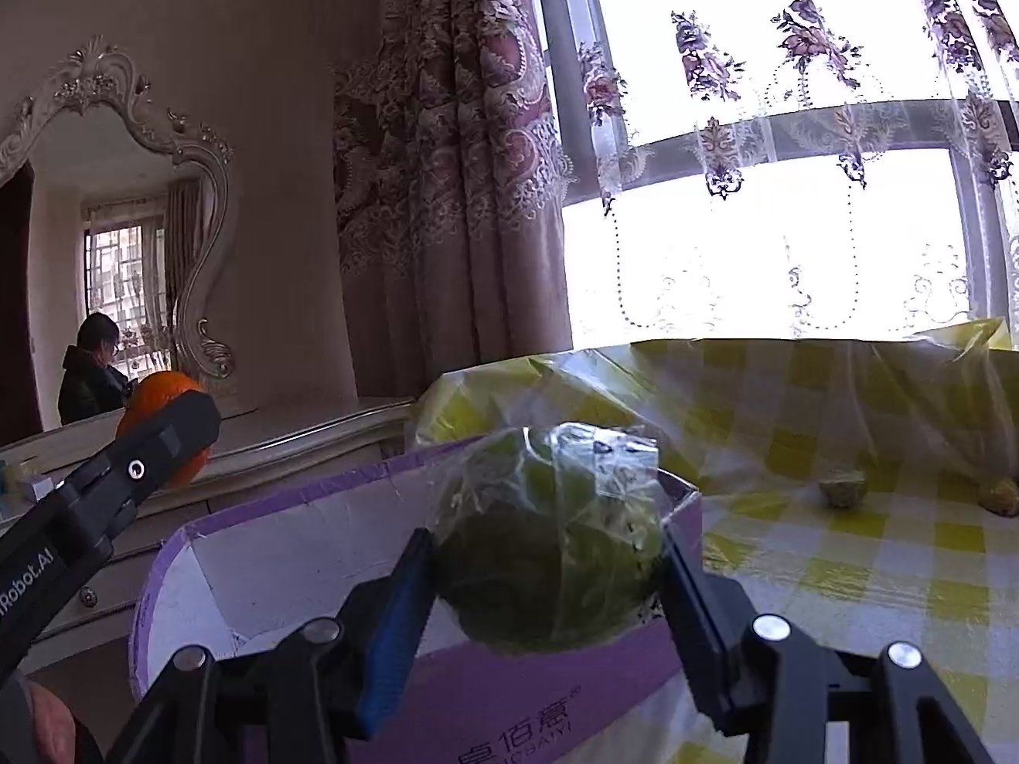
how far the yellow checked tablecloth at (938, 606) from the pale green fruit at (548, 555)
=> around 14.0 inches
I need the width of the pale green fruit at (548, 555).
=> around 2.0 inches
